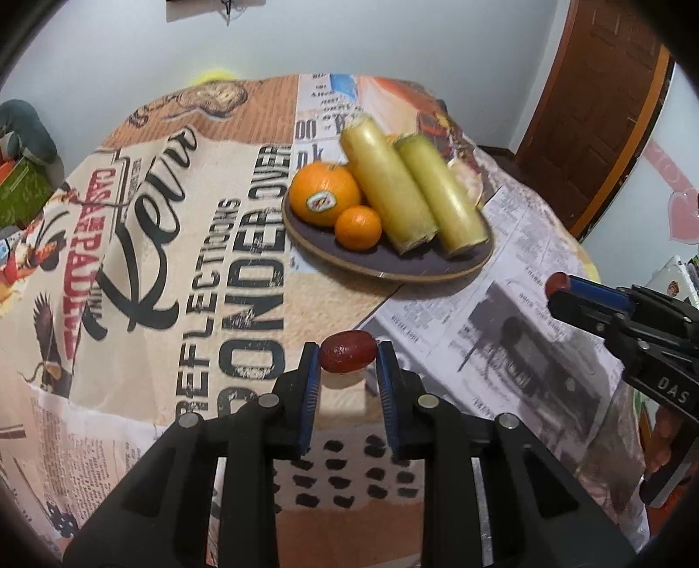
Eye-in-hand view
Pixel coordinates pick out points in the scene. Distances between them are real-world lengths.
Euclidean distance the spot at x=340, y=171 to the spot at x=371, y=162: 30 millimeters
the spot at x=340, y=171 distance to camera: 201 millimeters
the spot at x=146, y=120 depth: 272 millimeters
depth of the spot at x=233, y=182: 260 millimeters
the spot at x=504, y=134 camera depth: 1646 millimeters
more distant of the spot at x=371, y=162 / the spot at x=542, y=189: the spot at x=542, y=189
